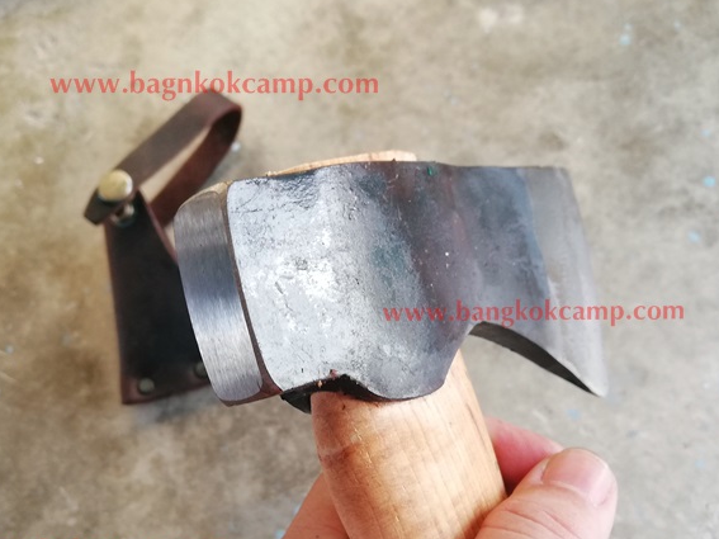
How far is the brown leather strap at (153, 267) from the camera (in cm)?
36.8
